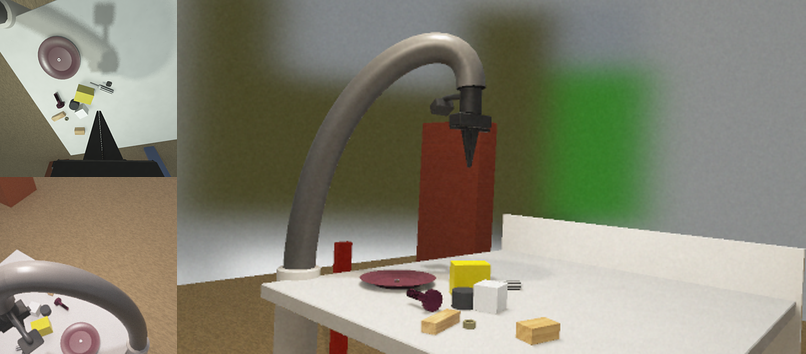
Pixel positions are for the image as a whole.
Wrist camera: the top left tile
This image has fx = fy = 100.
how much further does the gripper need to advance to be level with the cube at (82,111)
A: 22 cm B: 10 cm
Answer: A
how much further does the gripper need to advance to be level with the cap
A: 107 cm B: 50 cm C: 23 cm
Answer: C
how much further does the gripper need to advance to be level with the nut at (66,118)
A: 64 cm B: 41 cm C: 26 cm
Answer: C
